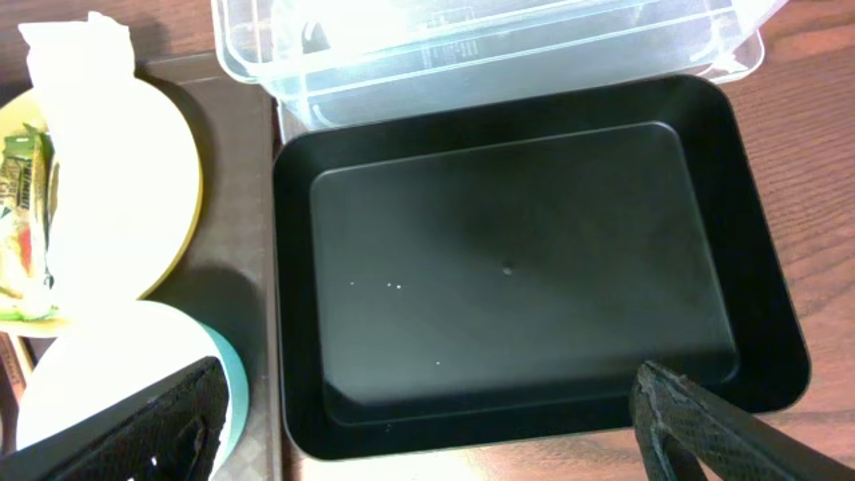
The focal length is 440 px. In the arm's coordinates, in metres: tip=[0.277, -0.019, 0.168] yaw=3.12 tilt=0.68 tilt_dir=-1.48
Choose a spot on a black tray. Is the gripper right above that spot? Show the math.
Black tray: at (524, 242)
Going straight down, the gripper lands at: (451, 364)
Offset right in the image ~ 0.047 m
Offset up in the image ~ 0.075 m
Image right, in the arm's axes = (cos(yaw), sin(yaw)) = (cos(3.12), sin(3.12)) = (-1.000, 0.022)
Image up, in the arm's axes = (-sin(yaw), cos(yaw)) = (-0.022, -1.000)
Move = offset right * image right + offset up * image up = 0.047 * (-1.000, 0.022) + 0.075 * (-0.022, -1.000) = (-0.049, -0.074) m
New position = tip + move = (0.277, -0.019) + (-0.049, -0.074) = (0.228, -0.093) m
Distance to move = sqrt((-0.049)**2 + (-0.074)**2) = 0.089 m
Lined up (within 0.02 m)? 0.089 >= 0.02, so no
